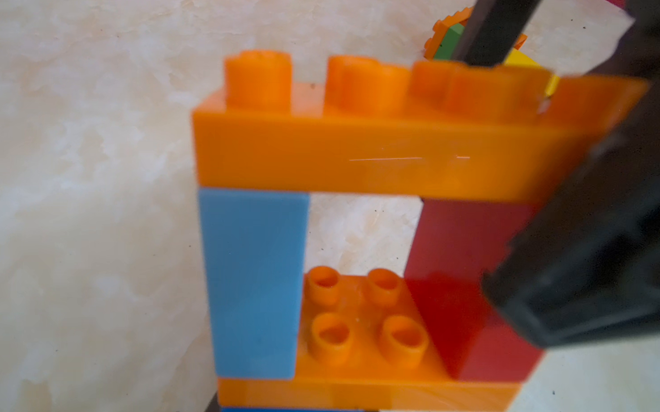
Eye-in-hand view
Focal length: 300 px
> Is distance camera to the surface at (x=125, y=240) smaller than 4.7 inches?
Nope
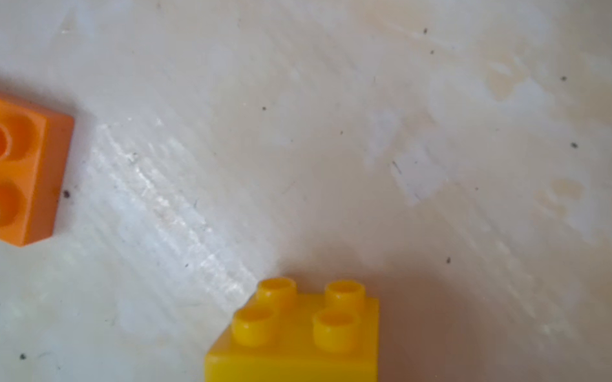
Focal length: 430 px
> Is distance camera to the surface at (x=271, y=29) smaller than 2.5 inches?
Nope
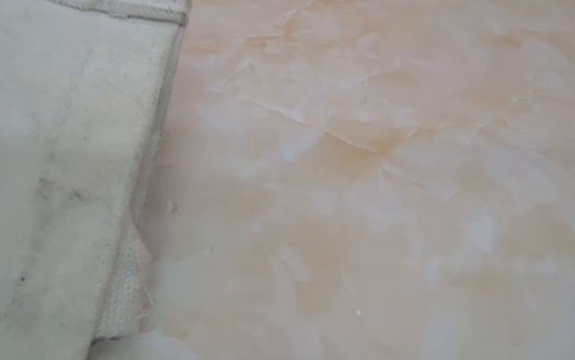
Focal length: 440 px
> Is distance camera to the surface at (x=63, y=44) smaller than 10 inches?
Yep
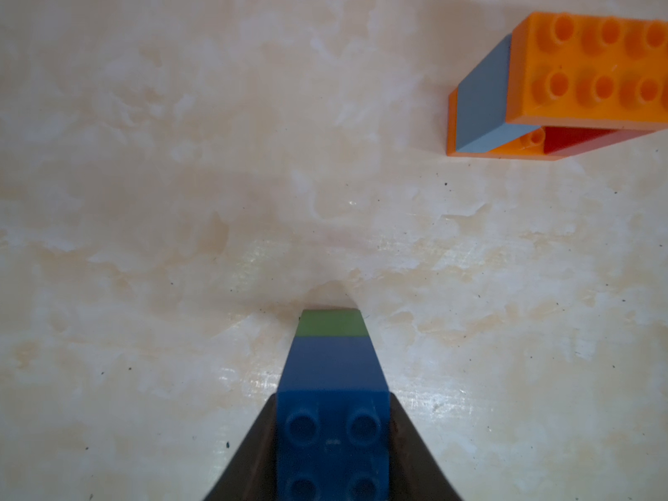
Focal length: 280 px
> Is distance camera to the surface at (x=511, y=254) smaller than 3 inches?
Nope
